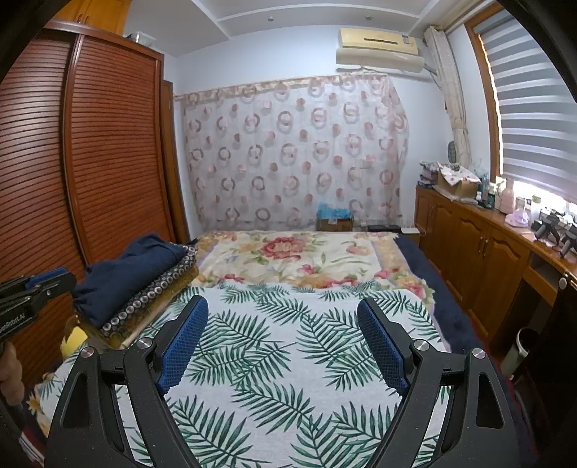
Quick one: depth of point 391,264? No need to be exact.

About 1057 mm.

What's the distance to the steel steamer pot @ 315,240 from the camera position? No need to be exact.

There isn't a steel steamer pot in this view.

